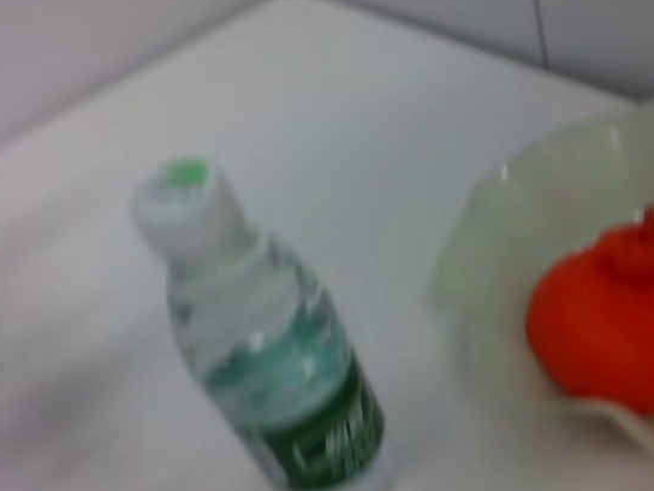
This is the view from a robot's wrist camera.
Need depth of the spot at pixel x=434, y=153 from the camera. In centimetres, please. 51.2
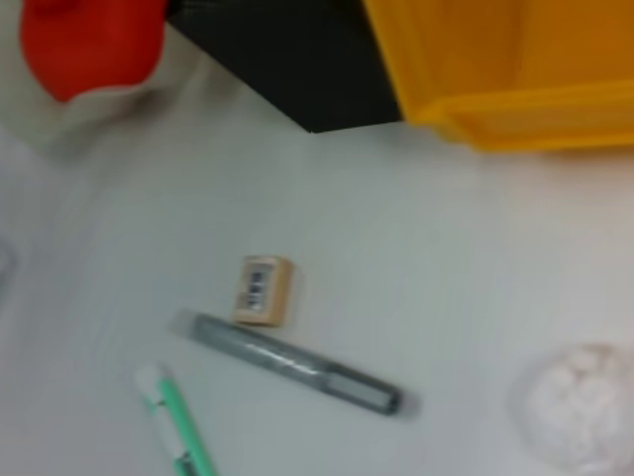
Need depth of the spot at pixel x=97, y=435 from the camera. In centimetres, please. 41.3
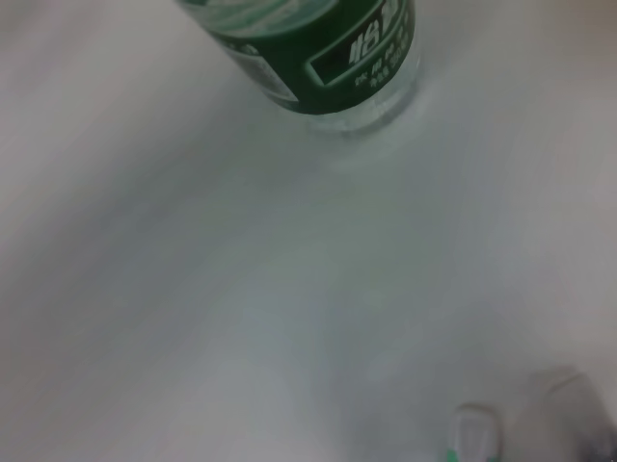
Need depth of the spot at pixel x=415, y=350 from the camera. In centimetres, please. 19.9
